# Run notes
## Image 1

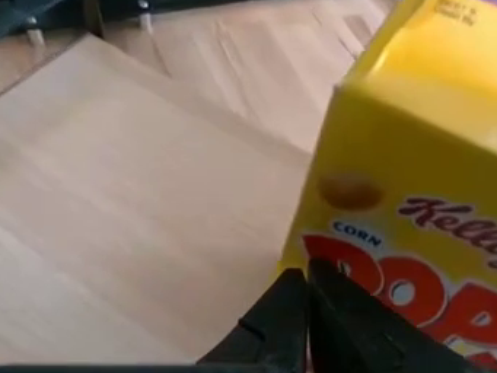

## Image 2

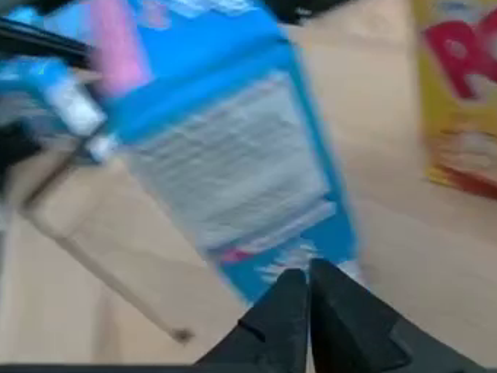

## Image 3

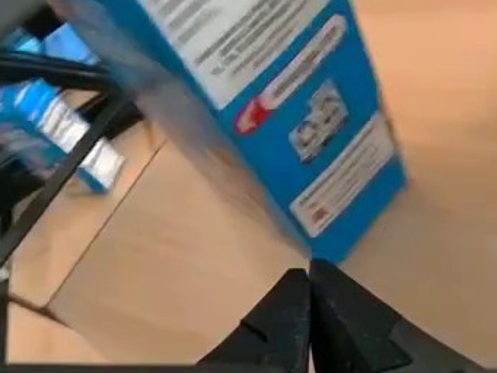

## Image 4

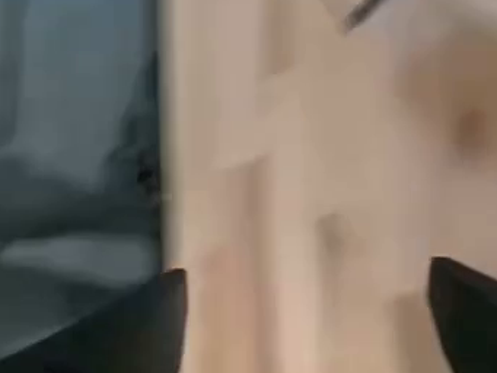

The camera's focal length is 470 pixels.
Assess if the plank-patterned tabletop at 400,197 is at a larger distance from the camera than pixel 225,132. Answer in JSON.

{"result": false}

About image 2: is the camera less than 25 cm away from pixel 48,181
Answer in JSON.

{"result": false}

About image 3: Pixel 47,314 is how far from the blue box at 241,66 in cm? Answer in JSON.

{"result_cm": 15.8}

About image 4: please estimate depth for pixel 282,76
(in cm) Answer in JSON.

{"result_cm": 39.9}

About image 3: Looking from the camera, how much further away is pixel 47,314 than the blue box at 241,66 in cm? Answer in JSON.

{"result_cm": 10.4}

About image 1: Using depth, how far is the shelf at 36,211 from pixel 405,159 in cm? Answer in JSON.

{"result_cm": 16.1}

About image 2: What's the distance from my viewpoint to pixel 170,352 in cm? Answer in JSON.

{"result_cm": 36.8}

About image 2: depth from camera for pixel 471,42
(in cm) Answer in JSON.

{"result_cm": 14.1}

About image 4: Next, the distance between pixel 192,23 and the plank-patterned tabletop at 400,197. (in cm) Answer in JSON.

{"result_cm": 26.8}

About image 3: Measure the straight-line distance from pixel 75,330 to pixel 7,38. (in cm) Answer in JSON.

{"result_cm": 75.9}

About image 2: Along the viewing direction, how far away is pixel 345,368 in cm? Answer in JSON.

{"result_cm": 7.1}

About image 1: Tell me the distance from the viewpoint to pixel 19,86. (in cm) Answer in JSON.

{"result_cm": 23.1}

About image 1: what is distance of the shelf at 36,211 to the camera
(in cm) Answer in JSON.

{"result_cm": 19.2}

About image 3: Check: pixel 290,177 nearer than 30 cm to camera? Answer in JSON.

{"result": true}

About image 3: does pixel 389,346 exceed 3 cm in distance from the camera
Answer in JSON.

{"result": true}

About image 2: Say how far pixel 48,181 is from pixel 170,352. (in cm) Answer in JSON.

{"result_cm": 30.0}

